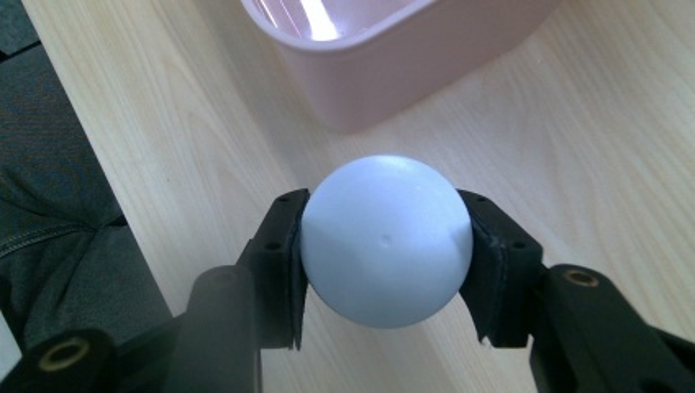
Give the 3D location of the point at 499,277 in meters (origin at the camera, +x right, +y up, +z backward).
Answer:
(0.031, -0.017, -0.073)

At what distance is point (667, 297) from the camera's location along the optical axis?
0.681 feet

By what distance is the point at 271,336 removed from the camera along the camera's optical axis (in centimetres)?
7.7

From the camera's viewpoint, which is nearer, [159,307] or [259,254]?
[259,254]

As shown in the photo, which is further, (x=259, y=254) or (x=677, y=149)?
(x=677, y=149)

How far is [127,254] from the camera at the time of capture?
0.33 meters

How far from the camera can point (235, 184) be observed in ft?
0.75

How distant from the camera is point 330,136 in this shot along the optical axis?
22.7 cm

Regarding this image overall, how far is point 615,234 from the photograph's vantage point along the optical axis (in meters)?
0.21

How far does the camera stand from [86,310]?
0.996 ft

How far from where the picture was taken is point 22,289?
0.30 m

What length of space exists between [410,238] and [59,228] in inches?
14.92

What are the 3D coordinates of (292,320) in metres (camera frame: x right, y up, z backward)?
(-0.012, -0.027, -0.077)

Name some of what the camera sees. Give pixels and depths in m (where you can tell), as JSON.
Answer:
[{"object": "pink box", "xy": [394, 56]}, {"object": "white ball", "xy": [386, 241], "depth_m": 0.082}, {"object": "tabletop", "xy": [590, 140], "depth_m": 0.215}]

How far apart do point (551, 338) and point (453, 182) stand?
0.16 metres

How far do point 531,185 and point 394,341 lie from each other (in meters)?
0.13

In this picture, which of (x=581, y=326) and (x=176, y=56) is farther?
(x=176, y=56)

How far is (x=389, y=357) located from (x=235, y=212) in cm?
13.2
